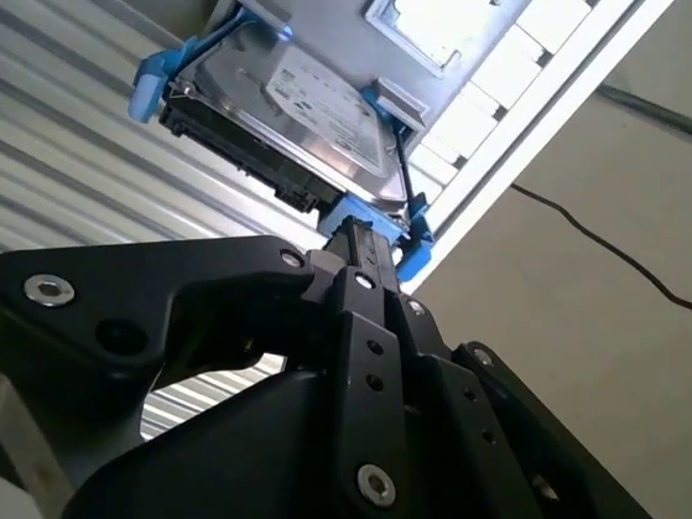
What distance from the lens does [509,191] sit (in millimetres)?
1231

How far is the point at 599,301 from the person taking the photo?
140.9cm

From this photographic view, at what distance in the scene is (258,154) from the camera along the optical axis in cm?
17.2

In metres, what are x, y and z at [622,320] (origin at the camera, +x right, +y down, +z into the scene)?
(0.822, 0.181, 1.443)

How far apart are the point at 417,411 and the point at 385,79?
24.8cm

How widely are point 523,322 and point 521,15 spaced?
4.194ft

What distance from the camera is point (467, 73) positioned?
0.980 feet

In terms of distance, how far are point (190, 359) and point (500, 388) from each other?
6.4cm

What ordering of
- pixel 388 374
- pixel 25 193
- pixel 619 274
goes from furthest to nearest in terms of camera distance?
pixel 619 274 > pixel 25 193 > pixel 388 374

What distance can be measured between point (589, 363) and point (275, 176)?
1619 mm

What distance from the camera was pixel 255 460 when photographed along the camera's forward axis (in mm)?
65

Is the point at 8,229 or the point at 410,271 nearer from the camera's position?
the point at 410,271

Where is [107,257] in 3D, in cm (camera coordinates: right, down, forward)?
(-4.0, 0.0, 8.1)

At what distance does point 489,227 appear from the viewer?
4.213 ft

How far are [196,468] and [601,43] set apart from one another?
1.112 ft

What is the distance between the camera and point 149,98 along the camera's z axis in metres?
0.15

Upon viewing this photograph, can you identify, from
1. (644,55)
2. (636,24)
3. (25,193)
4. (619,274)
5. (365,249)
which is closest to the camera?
(365,249)

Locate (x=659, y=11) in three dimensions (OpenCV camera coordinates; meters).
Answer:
(0.184, -0.145, 0.290)

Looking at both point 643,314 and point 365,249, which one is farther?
point 643,314

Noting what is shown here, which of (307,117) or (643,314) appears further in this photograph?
(643,314)

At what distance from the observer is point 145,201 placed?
0.34 m

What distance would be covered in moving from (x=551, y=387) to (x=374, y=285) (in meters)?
1.68

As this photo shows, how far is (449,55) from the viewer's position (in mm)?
284
